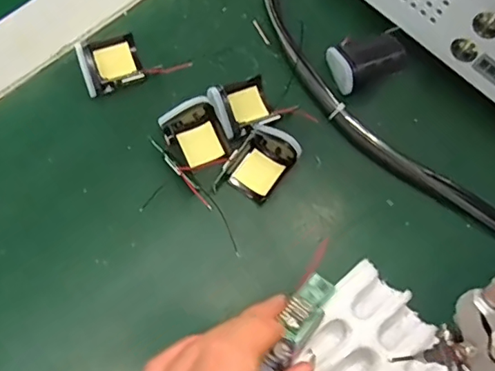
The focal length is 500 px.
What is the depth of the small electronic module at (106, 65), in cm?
33.8
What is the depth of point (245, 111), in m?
0.322
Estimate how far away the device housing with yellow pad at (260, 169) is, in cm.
32.2
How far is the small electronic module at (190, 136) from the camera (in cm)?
32.8
